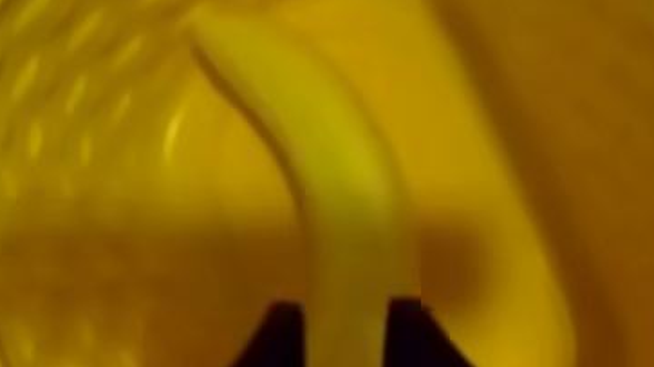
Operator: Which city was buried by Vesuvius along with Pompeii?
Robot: Herculaneum was also buried when Vesuvius erupted in 79 AD.
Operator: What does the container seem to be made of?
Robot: It seems to be made of plastic.
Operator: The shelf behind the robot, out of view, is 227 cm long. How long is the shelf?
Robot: The shelf is 227 cm long.
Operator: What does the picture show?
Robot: A blurry close-up shows a curved yellow-green banana between two dark gripper tips, over a yellow basket with small holes or slots.
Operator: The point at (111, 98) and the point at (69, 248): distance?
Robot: Straight line: 4.9 centimetres.
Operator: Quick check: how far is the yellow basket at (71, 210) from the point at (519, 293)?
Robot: Roughly 14.5 centimetres in a straight line.
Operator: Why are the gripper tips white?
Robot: They're actually dark, nearly black.
